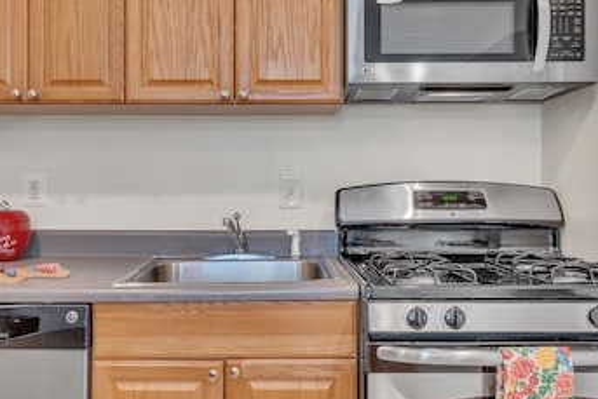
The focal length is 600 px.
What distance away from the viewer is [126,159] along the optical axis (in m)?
2.18

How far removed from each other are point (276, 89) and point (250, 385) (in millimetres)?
879

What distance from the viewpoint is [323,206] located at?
87.0 inches

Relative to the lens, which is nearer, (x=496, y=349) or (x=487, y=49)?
(x=496, y=349)

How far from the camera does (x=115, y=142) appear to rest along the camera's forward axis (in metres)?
2.18

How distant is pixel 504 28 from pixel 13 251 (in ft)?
5.69

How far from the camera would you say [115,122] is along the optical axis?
2.17 metres

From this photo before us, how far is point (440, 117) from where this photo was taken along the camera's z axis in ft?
7.26

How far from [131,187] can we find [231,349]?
886 millimetres

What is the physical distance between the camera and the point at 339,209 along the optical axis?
83.8 inches

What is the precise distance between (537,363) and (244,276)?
987mm

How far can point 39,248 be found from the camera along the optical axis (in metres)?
2.15

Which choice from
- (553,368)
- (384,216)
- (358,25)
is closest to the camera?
(553,368)

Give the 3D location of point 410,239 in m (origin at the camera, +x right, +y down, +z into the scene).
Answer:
(0.39, 0.14, 2.12)

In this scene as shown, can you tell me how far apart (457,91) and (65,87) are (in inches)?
49.6

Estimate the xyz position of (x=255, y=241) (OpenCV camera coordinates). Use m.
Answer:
(-0.16, 0.15, 2.16)

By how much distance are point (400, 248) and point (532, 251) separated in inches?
17.8

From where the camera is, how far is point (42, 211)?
2177 mm

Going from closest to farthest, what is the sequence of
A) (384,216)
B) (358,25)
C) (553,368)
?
(553,368), (358,25), (384,216)

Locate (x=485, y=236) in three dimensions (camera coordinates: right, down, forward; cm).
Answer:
(66, 13, 213)

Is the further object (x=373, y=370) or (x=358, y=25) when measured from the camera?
(x=358, y=25)

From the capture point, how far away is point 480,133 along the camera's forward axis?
2224mm

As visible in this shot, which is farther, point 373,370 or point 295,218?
point 295,218
